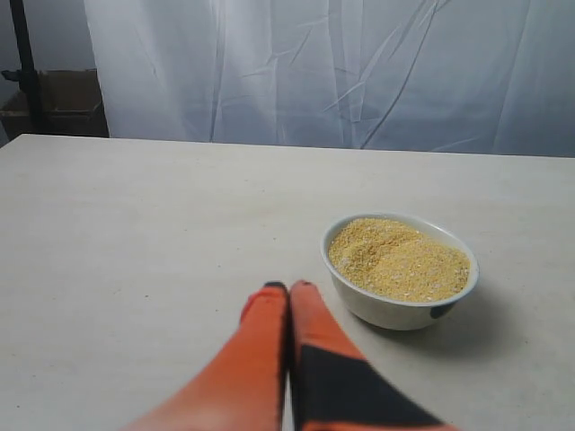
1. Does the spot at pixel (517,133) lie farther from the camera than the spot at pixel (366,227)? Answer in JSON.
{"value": true}
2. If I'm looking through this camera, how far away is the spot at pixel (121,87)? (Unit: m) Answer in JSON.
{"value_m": 0.778}
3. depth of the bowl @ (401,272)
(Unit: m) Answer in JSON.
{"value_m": 0.365}
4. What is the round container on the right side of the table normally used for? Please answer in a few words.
Holding or serving food.
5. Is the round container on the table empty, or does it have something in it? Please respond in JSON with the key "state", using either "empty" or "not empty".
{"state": "not empty"}
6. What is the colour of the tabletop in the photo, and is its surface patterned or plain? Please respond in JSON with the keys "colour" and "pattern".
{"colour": "off-white", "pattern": "plain"}
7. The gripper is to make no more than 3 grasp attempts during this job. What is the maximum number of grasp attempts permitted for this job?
The maximum number of grasp attempts permitted is 3.
